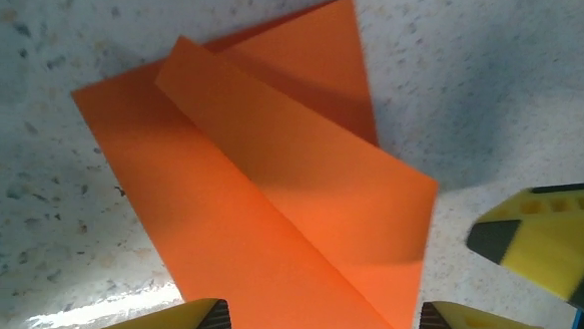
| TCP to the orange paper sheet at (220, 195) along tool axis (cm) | 3.6 |
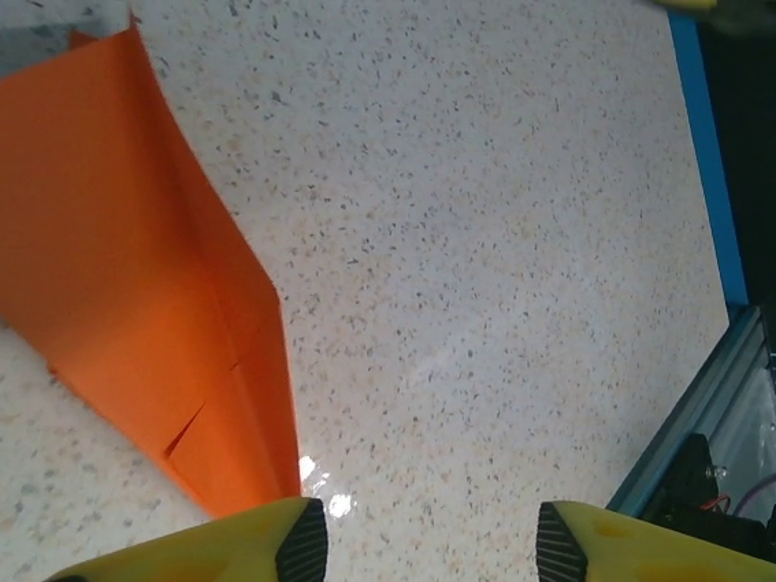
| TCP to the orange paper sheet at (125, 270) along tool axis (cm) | 8.2 |
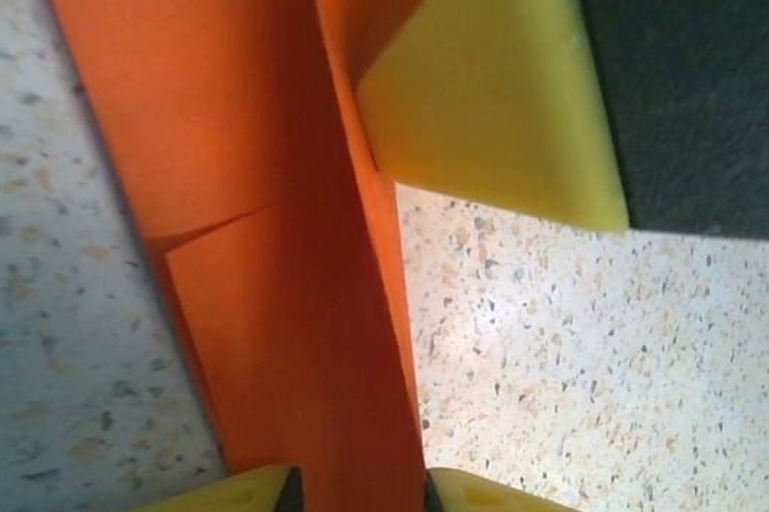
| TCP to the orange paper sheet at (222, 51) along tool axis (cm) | 2.6 |
